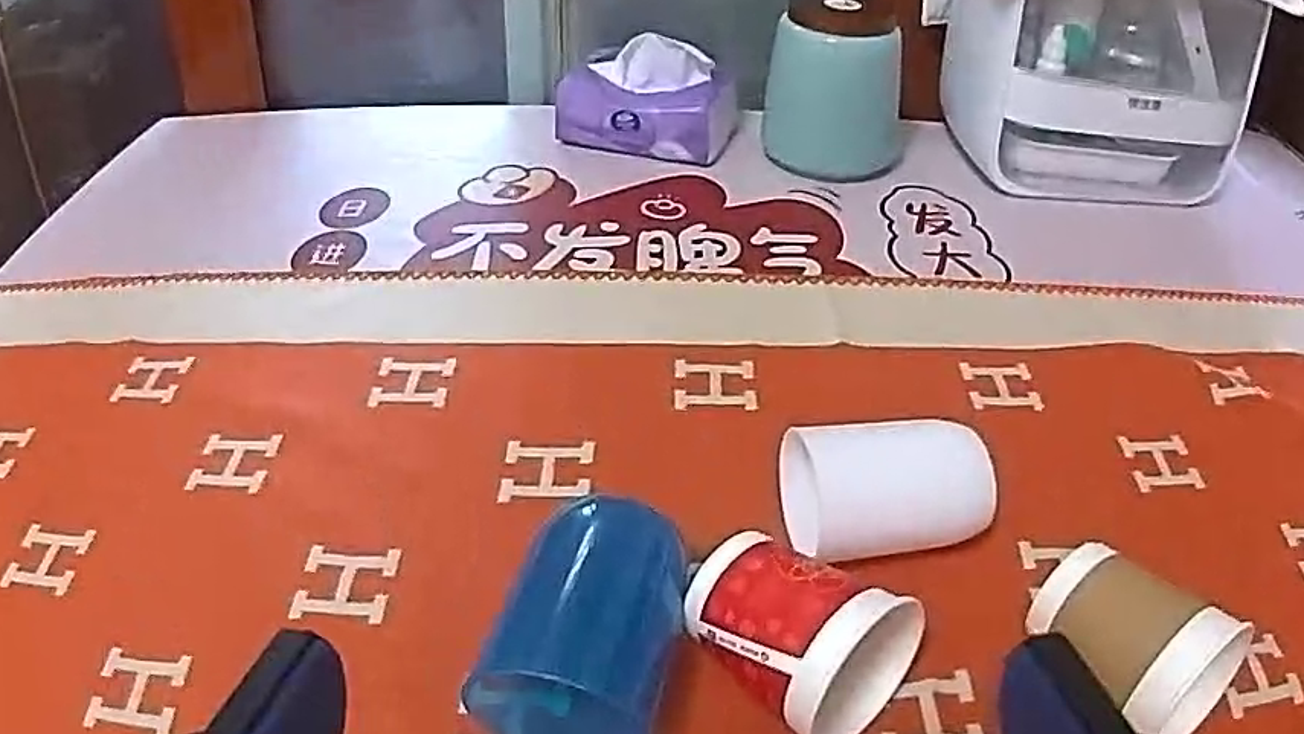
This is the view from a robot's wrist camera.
From the camera's view, does putting your hand on the right side of the blue plastic cup at pixel (568,679) and pushing move the blue plastic cup at pixel (568,679) toward the red printed paper cup at pixel (822,644)? Return JSON.
=> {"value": "no"}
A curtain drawn across the picture starting from the right side would cover which first, the red printed paper cup at pixel (822,644) or the blue plastic cup at pixel (568,679)? Return JSON.
=> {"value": "the red printed paper cup"}
